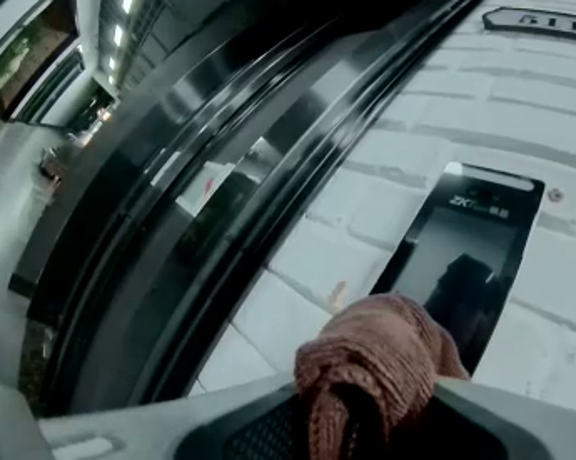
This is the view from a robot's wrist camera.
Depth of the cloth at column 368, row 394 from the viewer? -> 6.5 centimetres.
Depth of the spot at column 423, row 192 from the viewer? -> 18.3 centimetres.
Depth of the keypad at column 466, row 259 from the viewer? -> 11.6 centimetres.
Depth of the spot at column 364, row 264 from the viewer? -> 18.3 centimetres.
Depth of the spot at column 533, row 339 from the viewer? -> 8.9 centimetres.
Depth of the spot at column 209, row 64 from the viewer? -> 197.3 centimetres.
